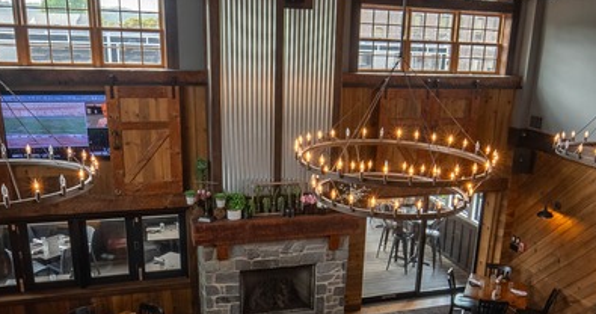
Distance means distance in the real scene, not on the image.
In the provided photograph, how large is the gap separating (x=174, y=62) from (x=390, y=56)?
3.53 m

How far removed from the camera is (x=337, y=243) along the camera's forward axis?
888 cm

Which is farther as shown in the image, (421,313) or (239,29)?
(421,313)

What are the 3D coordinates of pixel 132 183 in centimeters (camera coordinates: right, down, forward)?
(-245, 41, 861)

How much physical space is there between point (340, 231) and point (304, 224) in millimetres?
616

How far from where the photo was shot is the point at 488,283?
32.3 ft

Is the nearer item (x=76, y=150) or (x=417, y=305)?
(x=76, y=150)

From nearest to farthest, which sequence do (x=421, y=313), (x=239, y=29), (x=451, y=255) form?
(x=239, y=29) → (x=421, y=313) → (x=451, y=255)

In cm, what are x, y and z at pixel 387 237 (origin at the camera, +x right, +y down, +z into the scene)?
(211, 191, 1332)

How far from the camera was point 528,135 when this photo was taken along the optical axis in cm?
1017

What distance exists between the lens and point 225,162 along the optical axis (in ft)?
28.3

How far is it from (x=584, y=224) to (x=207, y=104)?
620 centimetres

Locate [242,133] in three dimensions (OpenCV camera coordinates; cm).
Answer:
(-82, -33, 859)

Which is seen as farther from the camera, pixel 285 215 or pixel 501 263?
pixel 501 263

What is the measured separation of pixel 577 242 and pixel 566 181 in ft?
3.33

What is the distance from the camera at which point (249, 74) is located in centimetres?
844

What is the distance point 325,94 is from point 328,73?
1.04ft

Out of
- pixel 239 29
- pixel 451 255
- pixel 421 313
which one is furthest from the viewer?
pixel 451 255

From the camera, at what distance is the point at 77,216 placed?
8664 millimetres

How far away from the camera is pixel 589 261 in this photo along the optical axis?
8.86 meters

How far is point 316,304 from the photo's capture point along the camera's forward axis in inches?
356

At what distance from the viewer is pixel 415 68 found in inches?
392

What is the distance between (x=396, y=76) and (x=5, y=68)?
5.80m
